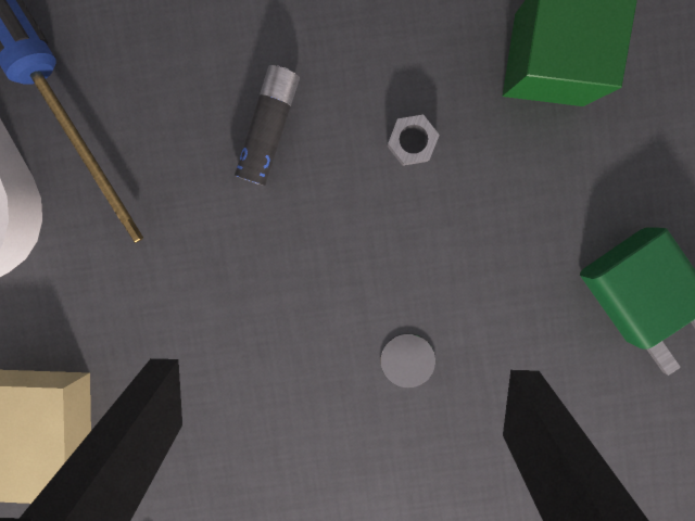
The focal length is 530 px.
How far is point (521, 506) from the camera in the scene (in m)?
0.250

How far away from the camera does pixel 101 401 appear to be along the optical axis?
25.1 cm

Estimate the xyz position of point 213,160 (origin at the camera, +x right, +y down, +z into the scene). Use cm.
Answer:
(-6.1, -4.6, 24.0)

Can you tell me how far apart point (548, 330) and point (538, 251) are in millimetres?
37

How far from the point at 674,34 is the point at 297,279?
0.647ft

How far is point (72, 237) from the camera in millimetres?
245

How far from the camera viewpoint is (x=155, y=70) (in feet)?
0.777

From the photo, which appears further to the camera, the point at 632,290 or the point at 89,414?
the point at 89,414

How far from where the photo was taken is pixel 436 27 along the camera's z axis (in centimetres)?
23.2

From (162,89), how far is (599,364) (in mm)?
236

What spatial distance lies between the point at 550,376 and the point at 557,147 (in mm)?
104

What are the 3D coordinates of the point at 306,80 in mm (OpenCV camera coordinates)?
(-18, -81, 235)

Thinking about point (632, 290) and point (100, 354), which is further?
point (100, 354)

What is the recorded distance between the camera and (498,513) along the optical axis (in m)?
0.250

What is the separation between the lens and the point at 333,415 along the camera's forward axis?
249 mm

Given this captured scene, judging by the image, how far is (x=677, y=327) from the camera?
22.0 centimetres
